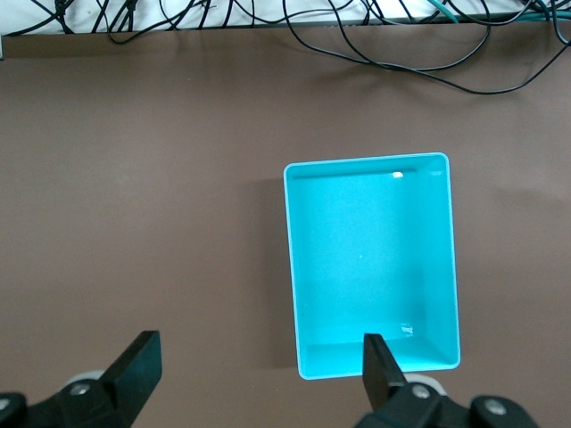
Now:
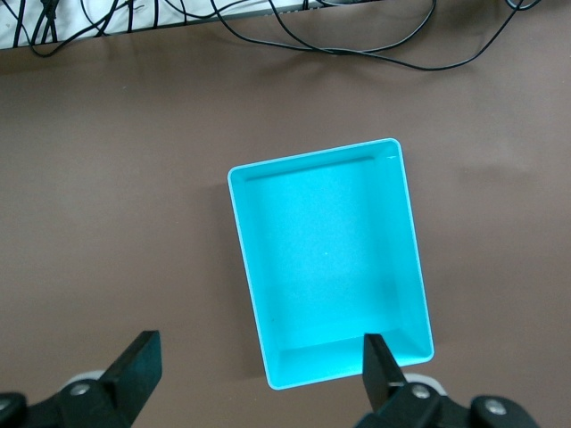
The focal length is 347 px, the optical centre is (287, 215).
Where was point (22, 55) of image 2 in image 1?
[99, 41]
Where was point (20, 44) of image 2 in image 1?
[99, 30]
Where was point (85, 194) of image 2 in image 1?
[139, 175]
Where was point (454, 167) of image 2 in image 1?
[492, 187]
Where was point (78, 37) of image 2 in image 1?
[153, 29]
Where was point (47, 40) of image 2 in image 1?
[123, 29]
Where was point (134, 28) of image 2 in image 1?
[204, 25]
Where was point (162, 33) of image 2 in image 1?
[230, 33]
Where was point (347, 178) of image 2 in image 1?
[389, 187]
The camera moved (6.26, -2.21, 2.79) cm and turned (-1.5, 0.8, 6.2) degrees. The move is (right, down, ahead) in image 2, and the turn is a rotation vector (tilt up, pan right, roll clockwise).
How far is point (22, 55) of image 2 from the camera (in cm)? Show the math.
In image 1: (99, 41)
Lens distortion: small
Corrected for the turn = (99, 41) rotated by (1.5, -0.8, -6.2) degrees = (72, 50)
Parallax in x = 72 - 22 = 50 px
Pixels from centre = 72 - 287 = -215 px
Depth = (focal length * move right - pixels from centre * move ahead) / parallax = (347 * 6.26 - (-215) * 2.79) / 50 = (2172.22 - (-599.85)) / 50 = 2772.07 / 50 = 55.4 cm
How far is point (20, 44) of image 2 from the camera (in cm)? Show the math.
In image 1: (99, 30)
Lens distortion: small
Corrected for the turn = (99, 30) rotated by (1.5, -0.8, -6.2) degrees = (70, 39)
Parallax in x = 70 - 20 = 50 px
Pixels from centre = 70 - 287 = -217 px
Depth = (focal length * move right - pixels from centre * move ahead) / parallax = (347 * 6.26 - (-217) * 2.79) / 50 = (2172.22 - (-605.43)) / 50 = 2777.65 / 50 = 55.6 cm
